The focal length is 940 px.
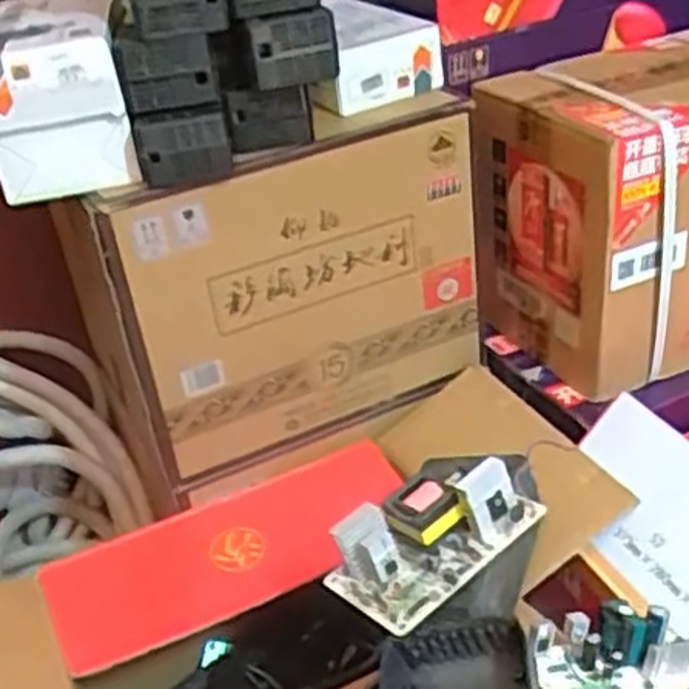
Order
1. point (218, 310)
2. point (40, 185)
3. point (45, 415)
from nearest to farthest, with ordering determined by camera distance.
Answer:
point (40, 185)
point (218, 310)
point (45, 415)

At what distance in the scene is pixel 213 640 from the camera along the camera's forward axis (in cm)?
103.9

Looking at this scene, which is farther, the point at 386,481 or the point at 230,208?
the point at 386,481

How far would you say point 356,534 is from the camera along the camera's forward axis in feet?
2.468

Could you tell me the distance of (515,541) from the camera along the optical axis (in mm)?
757

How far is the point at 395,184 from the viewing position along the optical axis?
90.6cm

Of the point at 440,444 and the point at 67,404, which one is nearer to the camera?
the point at 440,444

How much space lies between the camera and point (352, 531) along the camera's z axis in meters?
0.755

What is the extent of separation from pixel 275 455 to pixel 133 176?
33.1 centimetres

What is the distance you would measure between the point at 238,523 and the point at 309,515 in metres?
0.072

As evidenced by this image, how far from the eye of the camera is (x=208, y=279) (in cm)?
86.4

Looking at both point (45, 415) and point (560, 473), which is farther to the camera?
point (45, 415)

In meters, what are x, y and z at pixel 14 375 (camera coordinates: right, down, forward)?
(-0.413, 0.039, 1.182)

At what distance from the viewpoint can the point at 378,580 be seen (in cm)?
74.4

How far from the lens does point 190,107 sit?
77.6 centimetres

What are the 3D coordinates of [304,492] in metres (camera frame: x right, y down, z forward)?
(-0.042, 0.154, 0.977)

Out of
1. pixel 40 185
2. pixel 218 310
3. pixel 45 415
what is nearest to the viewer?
pixel 40 185

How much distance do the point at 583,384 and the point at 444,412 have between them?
0.499 feet

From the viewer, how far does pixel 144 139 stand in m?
0.781

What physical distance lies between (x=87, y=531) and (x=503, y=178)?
0.743 meters

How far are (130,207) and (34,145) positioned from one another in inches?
3.51

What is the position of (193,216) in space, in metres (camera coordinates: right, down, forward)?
(-0.132, -0.112, 0.824)

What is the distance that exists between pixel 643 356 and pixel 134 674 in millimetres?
645
